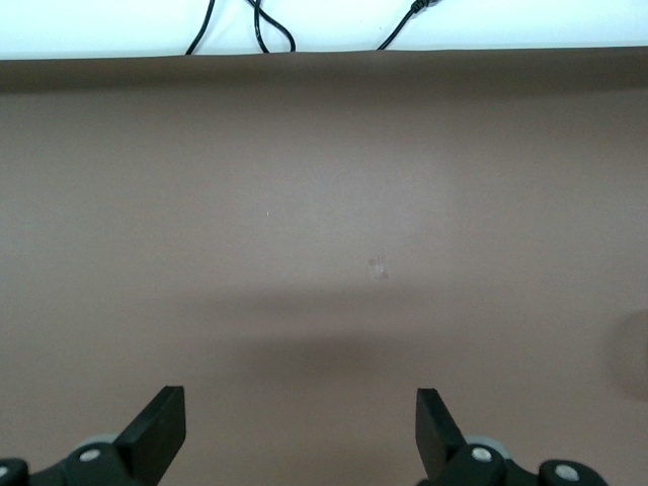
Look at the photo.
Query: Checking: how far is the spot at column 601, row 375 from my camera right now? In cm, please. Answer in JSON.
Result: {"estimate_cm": 50.6}
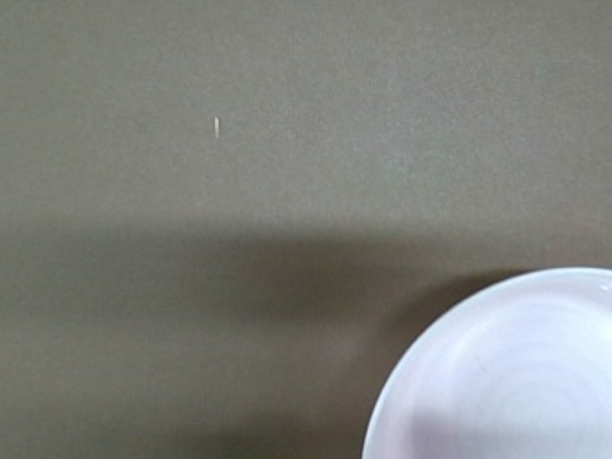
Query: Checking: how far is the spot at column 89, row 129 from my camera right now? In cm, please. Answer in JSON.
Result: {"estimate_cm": 23.9}
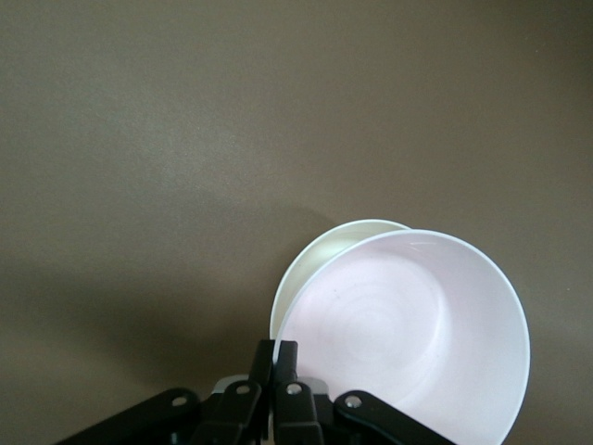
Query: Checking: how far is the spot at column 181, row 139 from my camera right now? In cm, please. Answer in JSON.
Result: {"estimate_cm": 21.8}
